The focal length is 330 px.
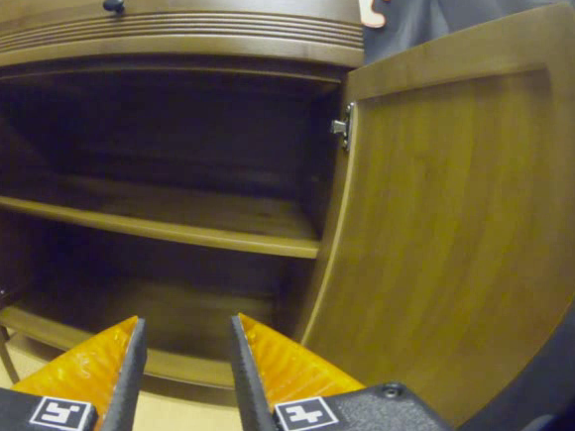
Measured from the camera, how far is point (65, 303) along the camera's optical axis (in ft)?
1.643

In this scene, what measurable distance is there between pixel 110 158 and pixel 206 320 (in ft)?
1.408

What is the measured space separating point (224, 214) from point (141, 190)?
0.176 m

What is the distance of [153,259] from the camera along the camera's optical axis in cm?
69.3

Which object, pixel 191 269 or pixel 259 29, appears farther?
pixel 191 269

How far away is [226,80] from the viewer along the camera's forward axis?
374 millimetres

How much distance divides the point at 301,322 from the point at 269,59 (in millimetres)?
378

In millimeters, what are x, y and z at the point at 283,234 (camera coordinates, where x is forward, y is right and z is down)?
(411, -5, 27)

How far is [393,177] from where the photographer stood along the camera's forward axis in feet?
0.824

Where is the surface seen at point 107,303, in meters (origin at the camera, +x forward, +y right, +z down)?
(0.552, -0.354, 0.216)

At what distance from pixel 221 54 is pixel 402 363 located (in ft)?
1.163

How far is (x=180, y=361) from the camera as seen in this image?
45.6cm

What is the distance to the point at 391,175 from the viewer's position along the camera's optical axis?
0.837 ft

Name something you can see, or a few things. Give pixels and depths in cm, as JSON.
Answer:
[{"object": "open cabinet", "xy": [165, 199], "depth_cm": 47.6}]

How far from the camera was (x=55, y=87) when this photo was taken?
14.39 inches

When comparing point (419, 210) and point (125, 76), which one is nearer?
point (419, 210)

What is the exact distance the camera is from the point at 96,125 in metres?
0.535

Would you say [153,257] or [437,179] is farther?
[153,257]
